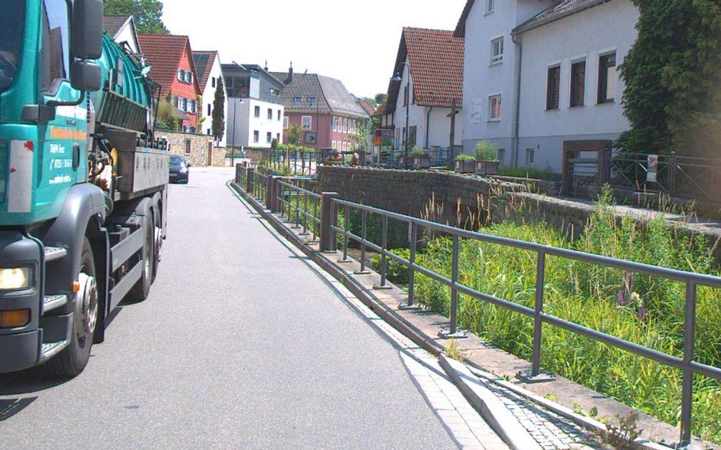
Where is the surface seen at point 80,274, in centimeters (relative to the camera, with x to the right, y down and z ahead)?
(-184, 31, 582)

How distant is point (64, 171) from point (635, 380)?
437 cm

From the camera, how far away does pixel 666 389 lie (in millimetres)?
6940

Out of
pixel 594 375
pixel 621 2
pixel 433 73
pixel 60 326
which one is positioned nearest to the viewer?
pixel 60 326

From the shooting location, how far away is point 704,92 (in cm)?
2386

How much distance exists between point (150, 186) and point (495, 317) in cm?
435

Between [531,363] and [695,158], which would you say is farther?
[695,158]

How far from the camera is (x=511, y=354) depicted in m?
7.55

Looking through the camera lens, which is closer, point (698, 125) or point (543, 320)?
point (543, 320)

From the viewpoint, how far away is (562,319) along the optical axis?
266 inches

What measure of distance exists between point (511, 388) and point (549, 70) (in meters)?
31.8

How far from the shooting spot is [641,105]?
994 inches

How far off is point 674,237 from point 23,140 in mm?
7682

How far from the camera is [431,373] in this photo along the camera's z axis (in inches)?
278

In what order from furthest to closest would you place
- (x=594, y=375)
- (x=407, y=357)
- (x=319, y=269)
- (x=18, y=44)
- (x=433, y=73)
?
(x=433, y=73), (x=319, y=269), (x=407, y=357), (x=594, y=375), (x=18, y=44)

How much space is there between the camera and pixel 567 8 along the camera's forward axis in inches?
1340

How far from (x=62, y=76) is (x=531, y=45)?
3375cm

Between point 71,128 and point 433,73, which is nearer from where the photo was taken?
point 71,128

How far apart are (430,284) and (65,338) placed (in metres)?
5.21

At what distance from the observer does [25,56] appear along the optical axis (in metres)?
6.15

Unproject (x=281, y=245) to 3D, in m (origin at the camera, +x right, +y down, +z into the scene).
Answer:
(-1.74, 0.43, 19.40)

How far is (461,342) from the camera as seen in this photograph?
7.67m

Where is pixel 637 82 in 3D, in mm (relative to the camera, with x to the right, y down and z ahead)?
(8295, -4064, 25282)
